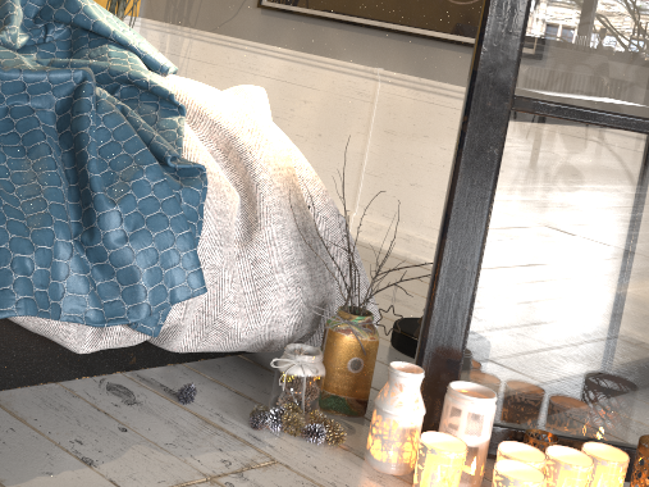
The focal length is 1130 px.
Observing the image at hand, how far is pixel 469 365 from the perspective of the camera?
2.13 metres

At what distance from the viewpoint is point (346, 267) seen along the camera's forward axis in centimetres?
255

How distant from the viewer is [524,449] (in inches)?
79.0

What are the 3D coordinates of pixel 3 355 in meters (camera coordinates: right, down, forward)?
(-0.56, 0.20, 2.02)

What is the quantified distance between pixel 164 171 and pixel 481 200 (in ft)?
1.92

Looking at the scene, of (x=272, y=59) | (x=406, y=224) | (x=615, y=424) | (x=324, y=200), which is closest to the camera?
(x=615, y=424)

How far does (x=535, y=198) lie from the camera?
207 cm

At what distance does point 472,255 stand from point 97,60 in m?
0.91

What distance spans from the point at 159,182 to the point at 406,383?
1.83 ft

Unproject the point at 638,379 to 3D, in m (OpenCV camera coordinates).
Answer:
(0.57, 0.24, 2.15)

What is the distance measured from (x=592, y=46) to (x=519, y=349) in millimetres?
564

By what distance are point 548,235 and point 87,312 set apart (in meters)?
0.83

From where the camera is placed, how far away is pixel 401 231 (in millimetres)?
3862

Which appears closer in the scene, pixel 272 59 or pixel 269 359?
pixel 269 359

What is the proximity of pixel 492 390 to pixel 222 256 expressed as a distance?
0.54 meters

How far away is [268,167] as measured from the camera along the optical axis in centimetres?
233

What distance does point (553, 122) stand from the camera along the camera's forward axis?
2.04 metres

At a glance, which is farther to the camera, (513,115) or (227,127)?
(227,127)

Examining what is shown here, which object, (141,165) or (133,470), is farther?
(141,165)

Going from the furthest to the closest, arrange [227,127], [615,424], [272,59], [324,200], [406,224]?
1. [272,59]
2. [406,224]
3. [324,200]
4. [227,127]
5. [615,424]

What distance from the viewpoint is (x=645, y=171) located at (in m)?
2.07

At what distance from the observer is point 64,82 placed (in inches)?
80.3

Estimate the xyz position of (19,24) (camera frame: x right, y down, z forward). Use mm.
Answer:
(-658, -468, 2388)
